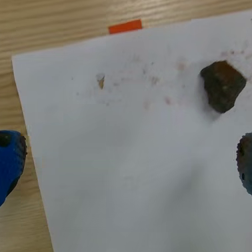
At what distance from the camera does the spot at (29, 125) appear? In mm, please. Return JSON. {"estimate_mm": 161}
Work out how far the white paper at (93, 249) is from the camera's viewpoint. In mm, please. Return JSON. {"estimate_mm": 170}
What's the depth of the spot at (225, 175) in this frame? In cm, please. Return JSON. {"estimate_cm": 17.1}
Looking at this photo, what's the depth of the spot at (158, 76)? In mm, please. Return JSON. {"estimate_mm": 164}
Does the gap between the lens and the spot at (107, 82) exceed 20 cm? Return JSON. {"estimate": false}
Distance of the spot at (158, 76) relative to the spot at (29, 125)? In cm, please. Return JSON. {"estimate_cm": 8.5}
